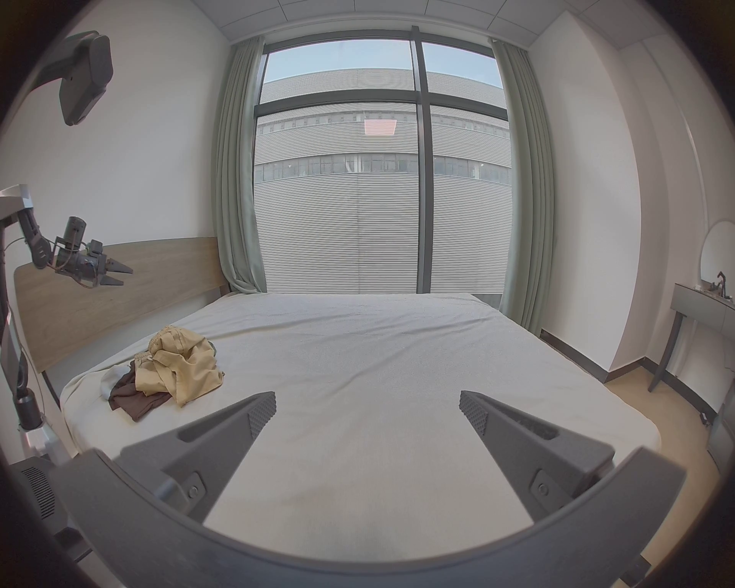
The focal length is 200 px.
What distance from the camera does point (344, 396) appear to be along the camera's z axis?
0.477 m

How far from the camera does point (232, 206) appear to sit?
4.110 ft

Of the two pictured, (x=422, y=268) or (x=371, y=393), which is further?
(x=422, y=268)

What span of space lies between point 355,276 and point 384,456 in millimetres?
1375

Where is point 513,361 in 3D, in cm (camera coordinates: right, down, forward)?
(50.8, 23.3, 56.8)

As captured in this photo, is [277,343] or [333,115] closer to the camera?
[277,343]

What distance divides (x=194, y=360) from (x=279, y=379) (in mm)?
262

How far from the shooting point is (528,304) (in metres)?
1.355

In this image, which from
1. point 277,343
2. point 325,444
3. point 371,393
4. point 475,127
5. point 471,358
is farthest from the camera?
point 475,127

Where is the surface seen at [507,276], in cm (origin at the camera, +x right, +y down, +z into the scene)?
(113.0, -14.2, 139.0)

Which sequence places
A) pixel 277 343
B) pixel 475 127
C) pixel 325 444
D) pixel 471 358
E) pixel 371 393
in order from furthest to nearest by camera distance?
pixel 475 127 → pixel 277 343 → pixel 471 358 → pixel 371 393 → pixel 325 444

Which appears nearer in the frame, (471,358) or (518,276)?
(471,358)

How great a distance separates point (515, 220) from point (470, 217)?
0.369 meters

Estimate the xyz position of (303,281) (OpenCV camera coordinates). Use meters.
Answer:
(-0.531, -0.106, 1.602)

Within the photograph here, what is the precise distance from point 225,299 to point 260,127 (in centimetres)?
148.6

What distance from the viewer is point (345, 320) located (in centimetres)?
97.9

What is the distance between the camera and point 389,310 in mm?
1103

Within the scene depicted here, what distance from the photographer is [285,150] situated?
1.324 meters

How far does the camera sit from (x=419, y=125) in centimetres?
124.5

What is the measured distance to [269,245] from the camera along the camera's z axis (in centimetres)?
151.6

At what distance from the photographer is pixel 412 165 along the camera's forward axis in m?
1.389

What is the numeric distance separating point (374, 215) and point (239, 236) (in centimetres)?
106.8

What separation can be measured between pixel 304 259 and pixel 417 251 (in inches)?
35.93
